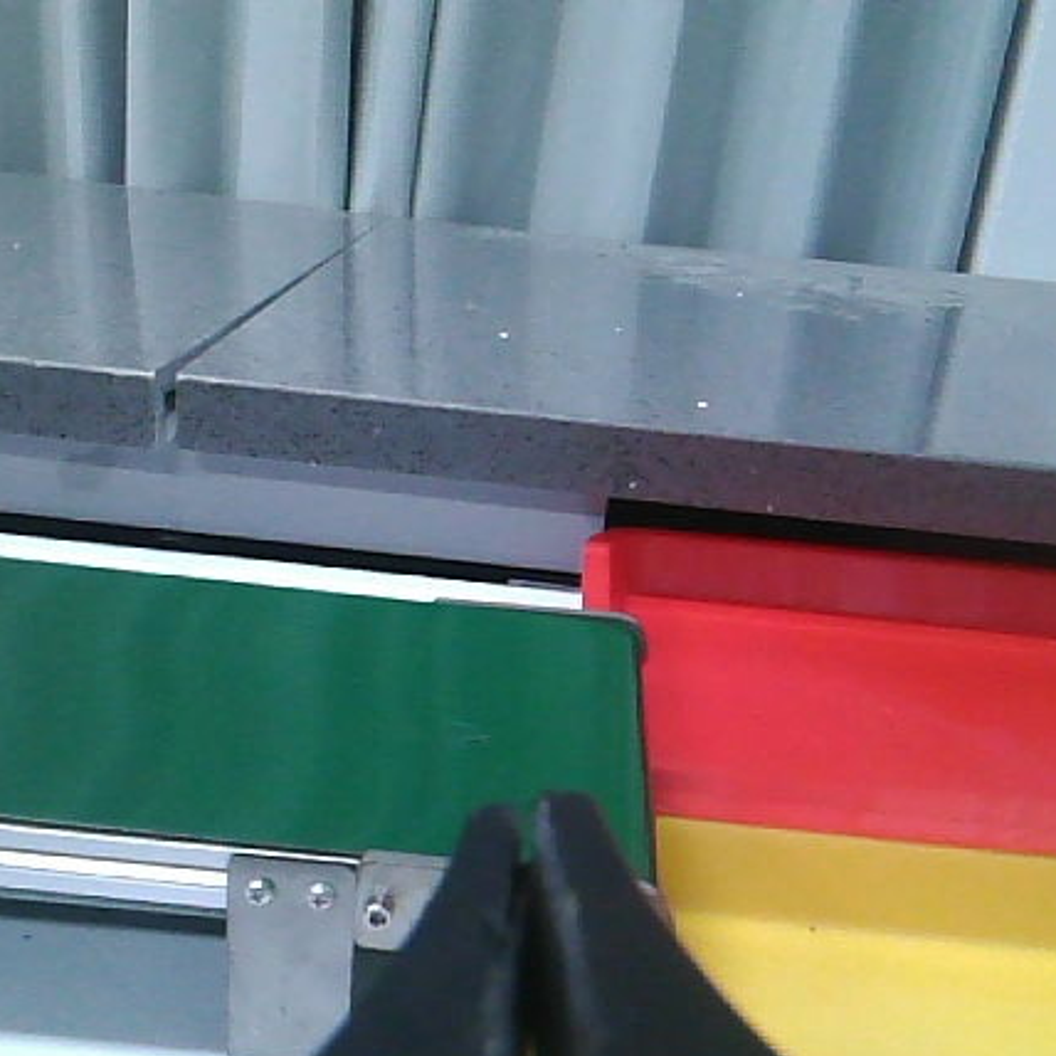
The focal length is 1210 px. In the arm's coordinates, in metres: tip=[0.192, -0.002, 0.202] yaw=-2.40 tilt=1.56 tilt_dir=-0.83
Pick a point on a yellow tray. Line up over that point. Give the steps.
Yellow tray: at (1027, 1017)
Spot straight below the gripper: below the image
Offset right in the image ≈ 0.159 m
Offset up in the image ≈ 0.200 m
Image right, in the arm's axes = (cos(yaw), sin(yaw)) = (cos(-2.40), sin(-2.40)) = (-0.737, -0.675)
Image up, in the arm's axes = (-sin(yaw), cos(yaw)) = (0.675, -0.737)
Move = offset right × image right + offset up × image up = 0.159 × (-0.737, -0.675) + 0.200 × (0.675, -0.737) = (0.018, -0.255) m
Target = tip + move = (0.192, -0.002) + (0.018, -0.255) = (0.210, -0.257) m
Distance to move = √(0.018² + (-0.255)²) = 0.256 m
Lined up before moving (within 0.02 m)? 0.256 ≥ 0.02, so no
